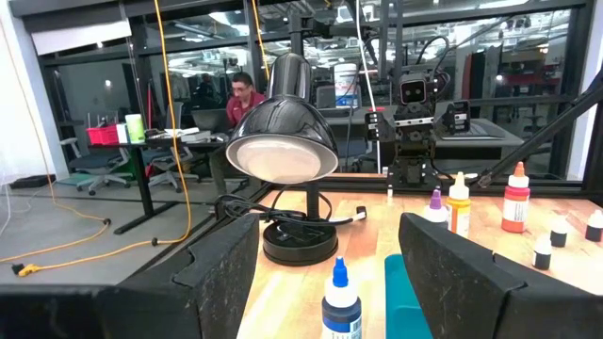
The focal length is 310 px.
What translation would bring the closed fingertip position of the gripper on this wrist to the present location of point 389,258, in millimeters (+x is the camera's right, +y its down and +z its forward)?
(89, 81, 243)

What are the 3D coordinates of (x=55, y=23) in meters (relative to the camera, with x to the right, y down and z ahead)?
(-2.973, -1.786, 3.604)

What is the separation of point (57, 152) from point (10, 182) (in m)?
0.577

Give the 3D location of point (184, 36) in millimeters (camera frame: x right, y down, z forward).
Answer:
(-1446, -1644, 3651)

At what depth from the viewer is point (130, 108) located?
3.818 m

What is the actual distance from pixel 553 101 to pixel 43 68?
5.666 meters

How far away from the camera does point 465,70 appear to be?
2789mm

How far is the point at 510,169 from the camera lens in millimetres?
672

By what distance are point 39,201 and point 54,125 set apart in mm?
979

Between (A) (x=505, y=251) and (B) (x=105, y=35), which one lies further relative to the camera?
(B) (x=105, y=35)

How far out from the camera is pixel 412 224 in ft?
0.315

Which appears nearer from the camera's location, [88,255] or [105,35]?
[88,255]

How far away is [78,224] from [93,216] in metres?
0.196

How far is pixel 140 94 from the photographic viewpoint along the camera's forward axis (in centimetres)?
367.3

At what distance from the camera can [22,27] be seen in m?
3.582

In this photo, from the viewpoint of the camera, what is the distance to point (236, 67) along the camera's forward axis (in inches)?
144.62

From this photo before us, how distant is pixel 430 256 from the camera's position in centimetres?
8.5

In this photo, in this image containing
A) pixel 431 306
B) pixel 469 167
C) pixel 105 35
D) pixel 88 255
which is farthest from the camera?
pixel 105 35

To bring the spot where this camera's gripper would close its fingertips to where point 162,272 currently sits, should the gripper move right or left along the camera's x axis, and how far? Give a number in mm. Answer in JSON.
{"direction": "left", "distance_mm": 39}

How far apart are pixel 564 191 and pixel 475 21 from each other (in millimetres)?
2644

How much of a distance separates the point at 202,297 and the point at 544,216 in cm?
70.7

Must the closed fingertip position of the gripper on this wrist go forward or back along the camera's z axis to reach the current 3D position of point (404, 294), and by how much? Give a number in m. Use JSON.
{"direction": "forward", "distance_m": 0.241}

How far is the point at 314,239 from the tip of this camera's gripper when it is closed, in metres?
0.383

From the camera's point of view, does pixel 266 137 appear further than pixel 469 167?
No

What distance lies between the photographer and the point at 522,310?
54mm

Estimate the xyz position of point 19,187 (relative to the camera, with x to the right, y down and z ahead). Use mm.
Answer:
(-3654, 196, 3872)

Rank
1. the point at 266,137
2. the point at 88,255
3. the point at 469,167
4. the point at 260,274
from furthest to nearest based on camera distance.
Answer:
the point at 88,255, the point at 469,167, the point at 260,274, the point at 266,137
